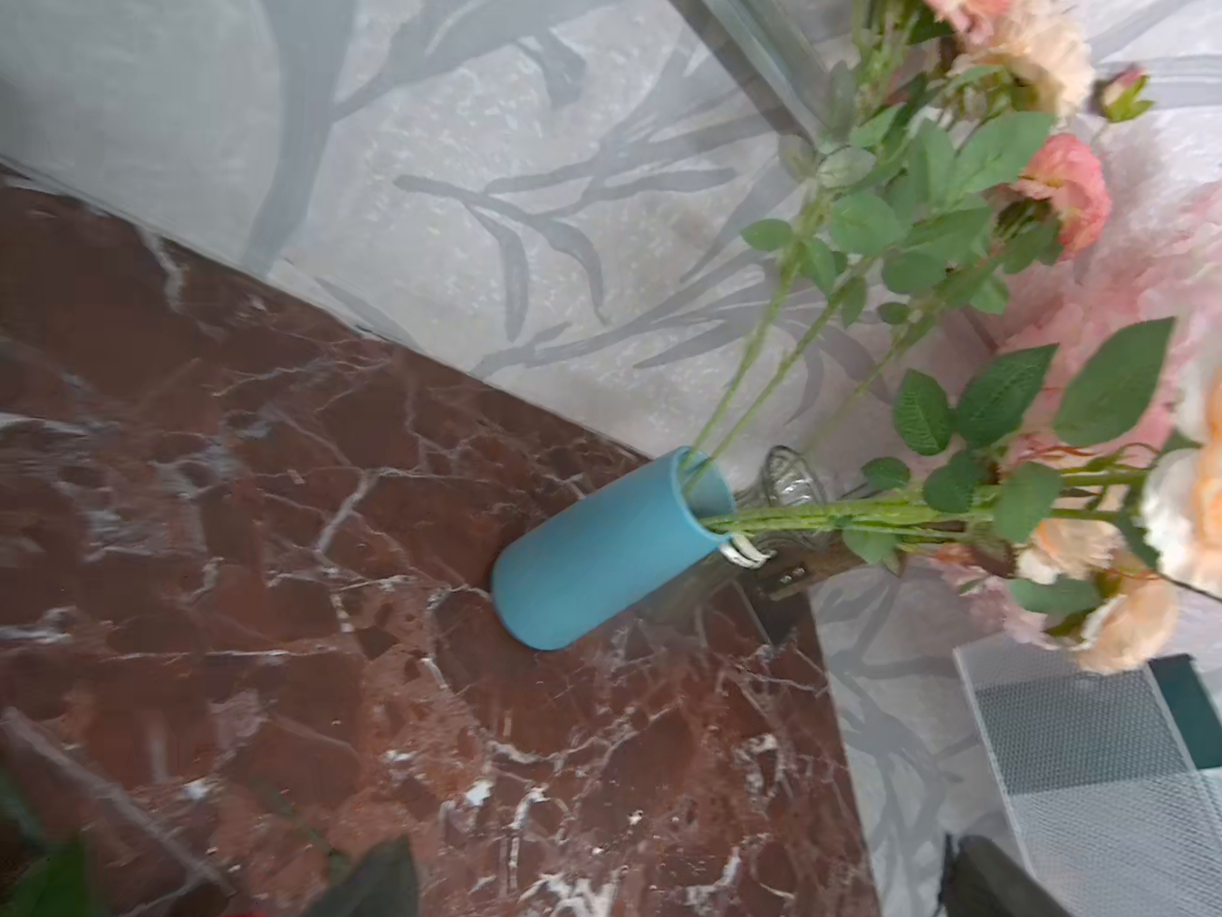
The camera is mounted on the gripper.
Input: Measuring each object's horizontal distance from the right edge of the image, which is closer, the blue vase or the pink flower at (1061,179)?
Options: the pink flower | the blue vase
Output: the pink flower
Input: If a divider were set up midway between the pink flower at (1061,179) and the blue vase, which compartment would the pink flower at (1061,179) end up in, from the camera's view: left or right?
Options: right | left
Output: right
